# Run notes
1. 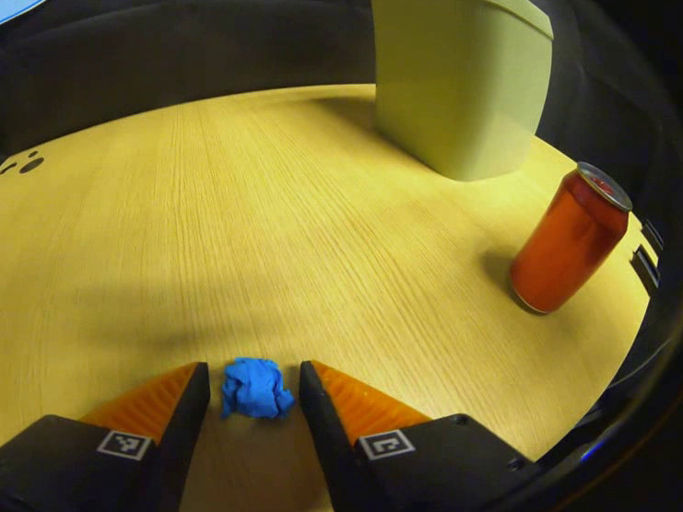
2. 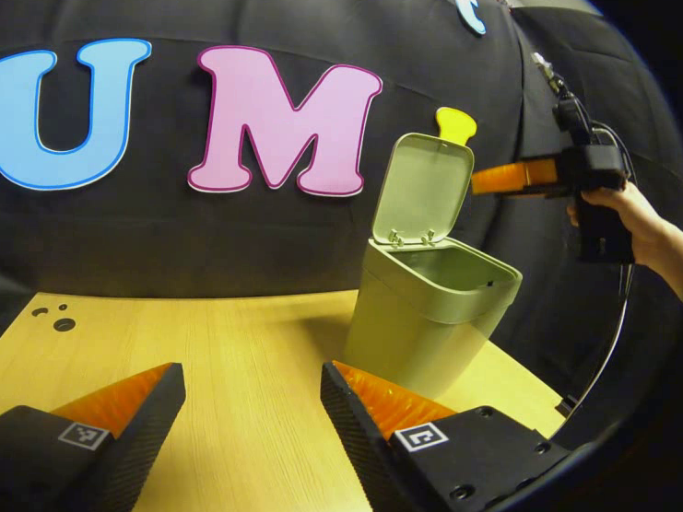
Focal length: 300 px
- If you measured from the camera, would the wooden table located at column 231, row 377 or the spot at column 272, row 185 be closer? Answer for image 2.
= wooden table located at column 231, row 377
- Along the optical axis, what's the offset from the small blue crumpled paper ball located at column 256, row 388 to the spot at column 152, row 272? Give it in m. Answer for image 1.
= 0.053
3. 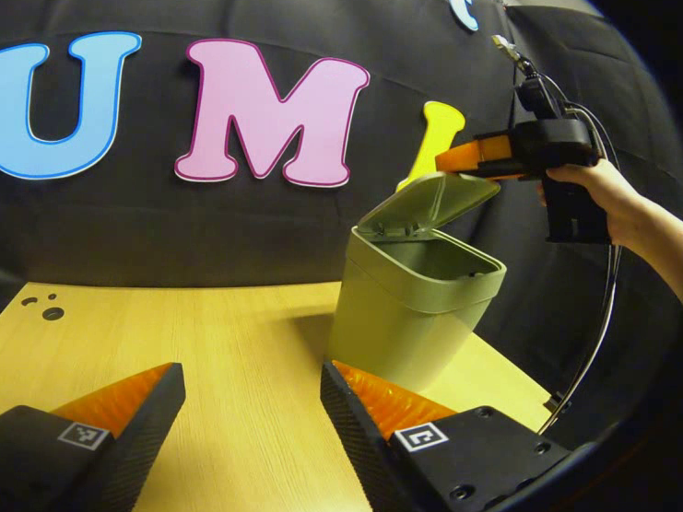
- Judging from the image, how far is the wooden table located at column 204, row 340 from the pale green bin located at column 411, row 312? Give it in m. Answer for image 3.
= 0.374
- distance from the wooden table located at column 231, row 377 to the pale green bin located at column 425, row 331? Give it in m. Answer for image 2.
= 0.320
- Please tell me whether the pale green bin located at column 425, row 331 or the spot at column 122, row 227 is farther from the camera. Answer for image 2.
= spot at column 122, row 227
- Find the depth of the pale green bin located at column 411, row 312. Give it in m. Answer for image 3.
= 0.343
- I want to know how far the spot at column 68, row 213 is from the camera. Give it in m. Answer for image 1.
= 0.202
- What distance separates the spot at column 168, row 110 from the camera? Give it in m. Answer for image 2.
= 0.344
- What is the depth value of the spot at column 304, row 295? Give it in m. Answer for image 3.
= 0.713
